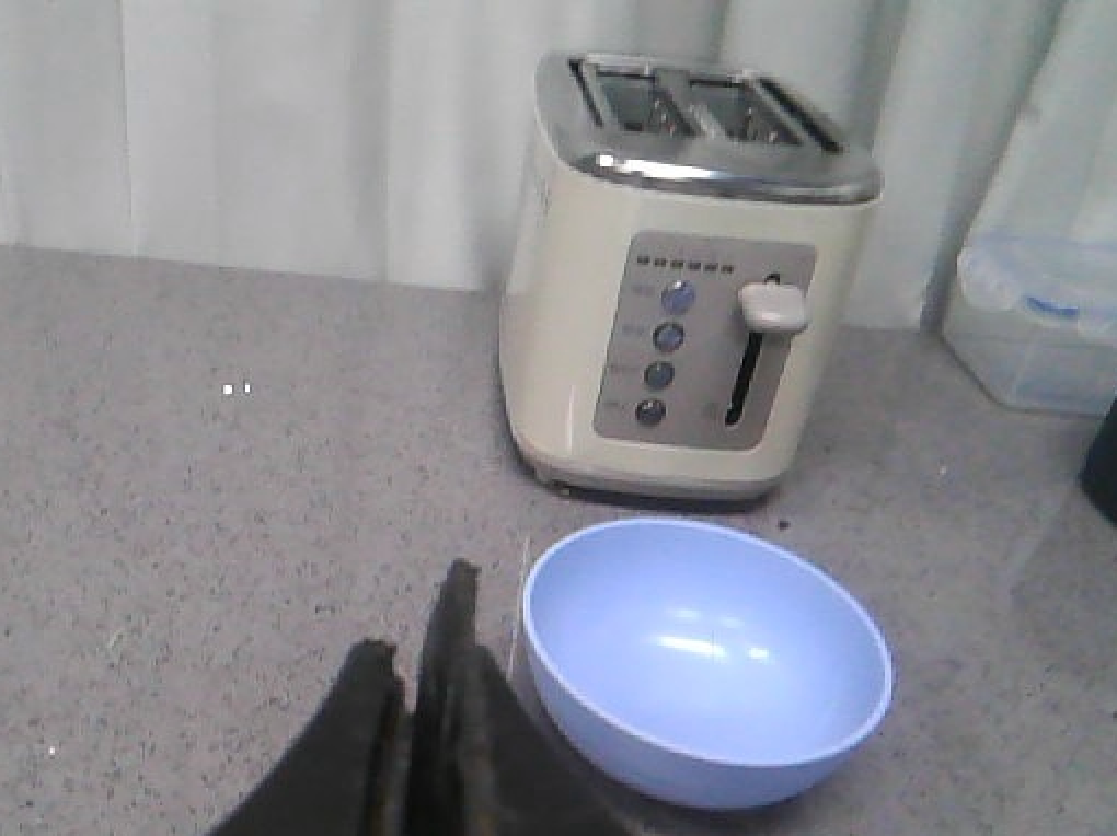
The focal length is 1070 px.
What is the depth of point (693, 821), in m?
0.39
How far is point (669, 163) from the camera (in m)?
0.46
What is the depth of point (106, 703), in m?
0.42
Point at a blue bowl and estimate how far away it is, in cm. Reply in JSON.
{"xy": [708, 659], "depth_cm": 44.6}
